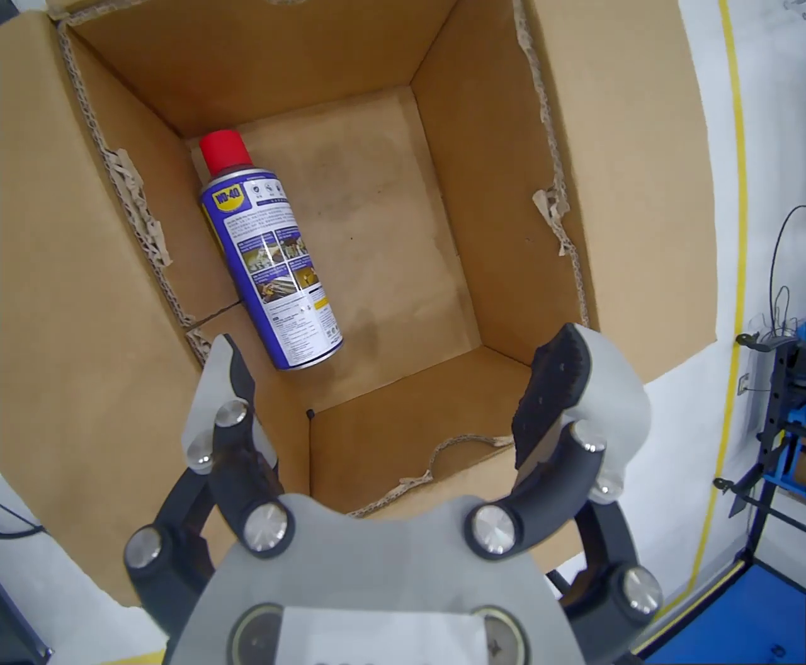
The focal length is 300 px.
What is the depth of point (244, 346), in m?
0.21
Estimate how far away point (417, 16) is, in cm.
19.0
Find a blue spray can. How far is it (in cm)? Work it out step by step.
Position in the image: (269, 252)
Endpoints: (215, 132), (313, 365)
Apparent size = sqrt((313 - 215)^2 + (365 - 132)^2) = 253 px
True size: about 19.3 cm
Distance = focal length * true size / apparent size = 300 * 19.3 / 253 = 22.9 cm
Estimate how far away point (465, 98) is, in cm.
22.4
